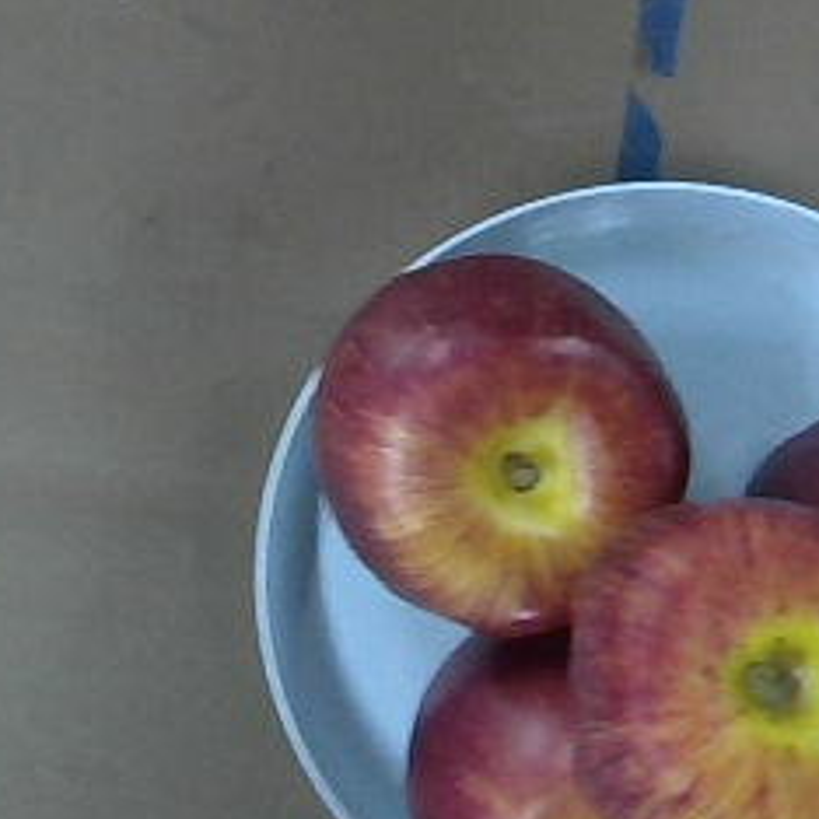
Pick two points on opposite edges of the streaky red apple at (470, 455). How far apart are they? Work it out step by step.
True size: about 7.1 cm
Opposite edges: (371, 564), (612, 301)
Size in pixels = sqrt((612 - 371)^2 + (564 - 301)^2) = 357 px
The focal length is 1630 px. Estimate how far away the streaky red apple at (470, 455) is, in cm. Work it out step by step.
Depth = focal length * true size / size in pixels = 1630 * 7.1 / 357 = 32.4 cm
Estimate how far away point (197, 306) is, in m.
0.382
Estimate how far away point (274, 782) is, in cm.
38.7
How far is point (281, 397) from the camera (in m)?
0.382
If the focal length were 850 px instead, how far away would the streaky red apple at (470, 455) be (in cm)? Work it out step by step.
Depth = focal length * true size / size in pixels = 850 * 7.1 / 357 = 16.9 cm
